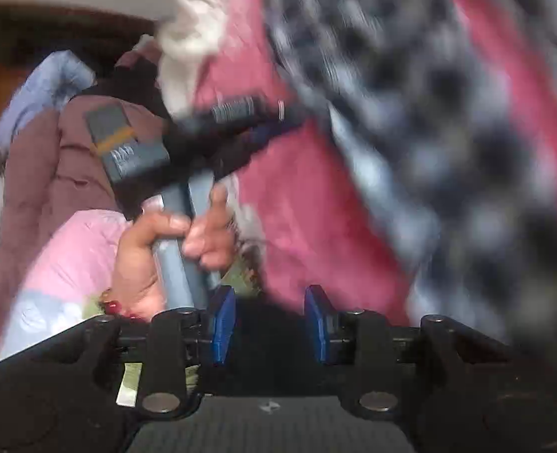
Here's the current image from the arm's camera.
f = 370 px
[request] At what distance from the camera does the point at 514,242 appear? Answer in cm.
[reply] 19.6
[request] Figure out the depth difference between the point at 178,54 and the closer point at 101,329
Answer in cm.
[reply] 52.3
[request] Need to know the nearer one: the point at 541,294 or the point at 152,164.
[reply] point at 541,294
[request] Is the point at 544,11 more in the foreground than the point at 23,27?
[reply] yes
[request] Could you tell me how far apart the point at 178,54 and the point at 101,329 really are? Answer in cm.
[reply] 63.7
